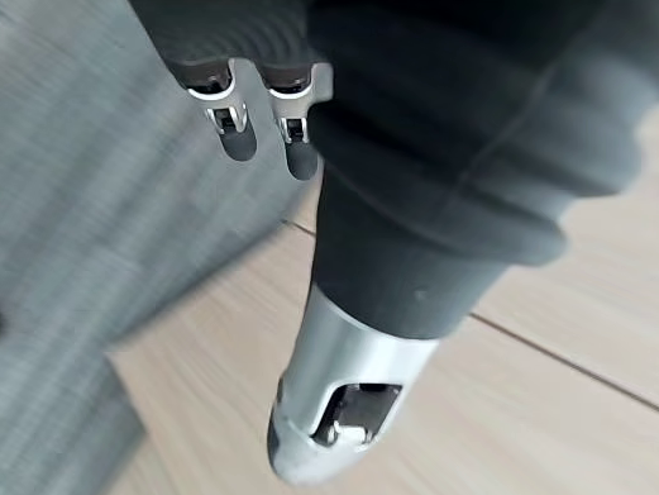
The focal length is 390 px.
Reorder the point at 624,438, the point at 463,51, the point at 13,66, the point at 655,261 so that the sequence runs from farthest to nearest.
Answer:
the point at 13,66, the point at 655,261, the point at 624,438, the point at 463,51

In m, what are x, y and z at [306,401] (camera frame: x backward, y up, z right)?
(-0.085, -0.034, -0.005)

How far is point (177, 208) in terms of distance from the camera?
2.348 ft

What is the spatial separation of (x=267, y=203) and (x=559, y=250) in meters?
0.794

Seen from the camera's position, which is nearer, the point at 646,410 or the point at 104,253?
the point at 646,410

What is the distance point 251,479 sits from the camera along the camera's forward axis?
0.561 m

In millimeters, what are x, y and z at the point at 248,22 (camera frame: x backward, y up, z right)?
(-86, 46, -17)

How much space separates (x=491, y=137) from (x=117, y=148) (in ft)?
2.242

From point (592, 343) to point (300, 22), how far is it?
0.490m

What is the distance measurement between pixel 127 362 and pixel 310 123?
33.55 inches

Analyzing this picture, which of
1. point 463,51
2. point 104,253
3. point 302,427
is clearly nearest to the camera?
point 463,51

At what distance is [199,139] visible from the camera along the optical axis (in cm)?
70.3

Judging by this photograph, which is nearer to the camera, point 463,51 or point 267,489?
point 463,51

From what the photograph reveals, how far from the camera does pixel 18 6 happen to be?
504 mm

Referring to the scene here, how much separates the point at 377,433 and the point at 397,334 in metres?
0.031

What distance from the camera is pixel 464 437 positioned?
1.502ft

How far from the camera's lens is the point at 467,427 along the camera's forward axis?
461mm

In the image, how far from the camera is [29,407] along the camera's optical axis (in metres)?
0.655

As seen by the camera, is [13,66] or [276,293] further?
[276,293]

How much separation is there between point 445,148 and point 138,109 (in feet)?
2.229

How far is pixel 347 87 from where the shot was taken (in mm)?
60

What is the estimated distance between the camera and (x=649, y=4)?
43 mm

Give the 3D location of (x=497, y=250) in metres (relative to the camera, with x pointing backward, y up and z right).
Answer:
(-0.060, 0.000, 0.025)
